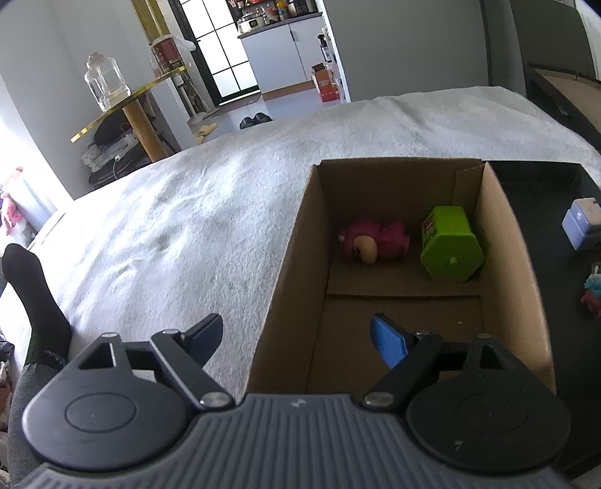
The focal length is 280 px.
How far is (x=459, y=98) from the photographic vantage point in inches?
18.40

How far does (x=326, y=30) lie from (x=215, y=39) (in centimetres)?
173.5

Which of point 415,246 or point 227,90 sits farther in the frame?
point 227,90

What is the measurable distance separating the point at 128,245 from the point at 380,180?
1.451 feet

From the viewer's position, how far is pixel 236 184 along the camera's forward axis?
1.548 feet

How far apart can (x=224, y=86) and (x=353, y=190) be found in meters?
3.177

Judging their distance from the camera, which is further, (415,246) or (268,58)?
(268,58)

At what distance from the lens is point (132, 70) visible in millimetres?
1254

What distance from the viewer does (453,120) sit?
1.370 feet

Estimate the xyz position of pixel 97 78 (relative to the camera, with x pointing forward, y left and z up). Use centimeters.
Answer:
(56.7, 60.5, 52.2)

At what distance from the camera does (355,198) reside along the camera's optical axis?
23.2cm

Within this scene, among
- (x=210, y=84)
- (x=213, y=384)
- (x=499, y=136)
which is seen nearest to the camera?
(x=213, y=384)

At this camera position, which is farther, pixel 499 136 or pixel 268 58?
pixel 268 58

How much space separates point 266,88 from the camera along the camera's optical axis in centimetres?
233.9

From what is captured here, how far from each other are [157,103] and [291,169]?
1.403 meters

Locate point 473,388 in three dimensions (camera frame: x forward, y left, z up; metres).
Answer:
(0.055, -0.046, -0.036)

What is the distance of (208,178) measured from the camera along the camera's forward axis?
0.531 m

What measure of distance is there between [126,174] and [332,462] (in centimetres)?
148.7

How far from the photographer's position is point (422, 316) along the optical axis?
0.653ft

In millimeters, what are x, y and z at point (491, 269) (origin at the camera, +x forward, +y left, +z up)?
(169, -145, -15)

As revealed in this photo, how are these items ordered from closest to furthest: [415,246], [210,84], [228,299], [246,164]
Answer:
[415,246] → [228,299] → [246,164] → [210,84]

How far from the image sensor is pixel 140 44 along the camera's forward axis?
4.134ft

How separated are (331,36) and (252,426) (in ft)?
5.245
